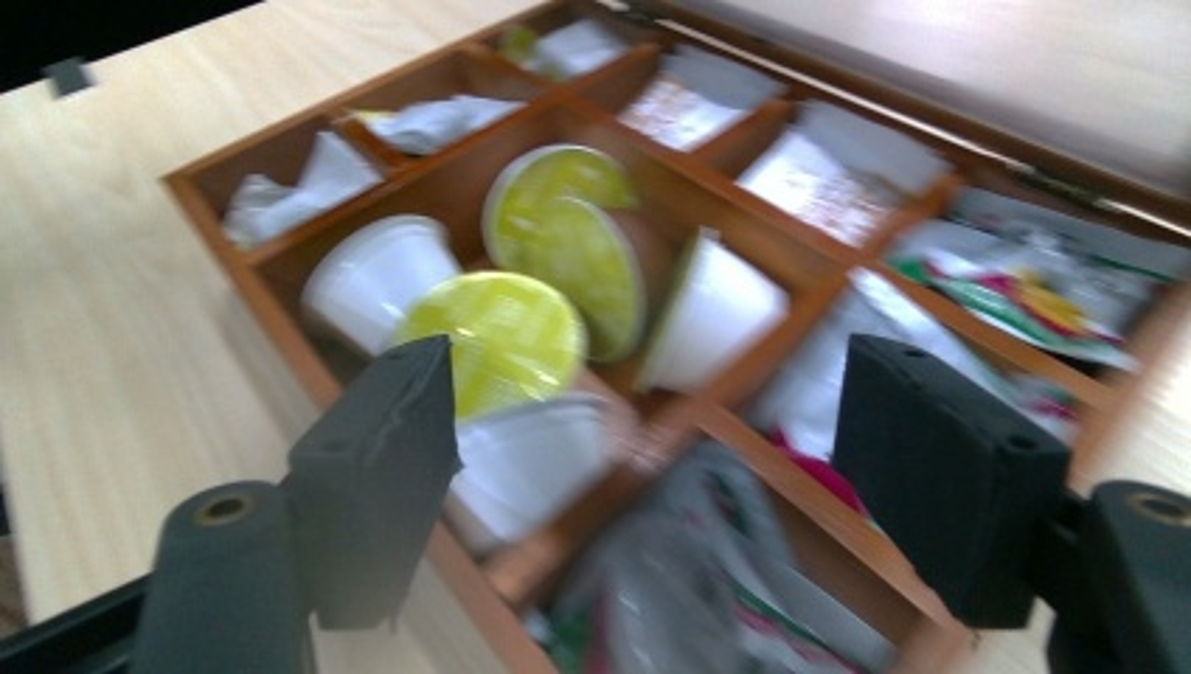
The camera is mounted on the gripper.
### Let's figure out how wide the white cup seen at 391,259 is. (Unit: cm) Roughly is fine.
Something like 3 centimetres.

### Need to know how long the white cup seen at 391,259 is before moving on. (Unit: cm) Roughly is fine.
About 5 centimetres.

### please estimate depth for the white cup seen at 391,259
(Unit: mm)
Approximately 186 millimetres.

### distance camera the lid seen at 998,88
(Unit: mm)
About 178 millimetres.

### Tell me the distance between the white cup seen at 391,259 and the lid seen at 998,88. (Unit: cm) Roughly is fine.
Estimated: 19 centimetres.

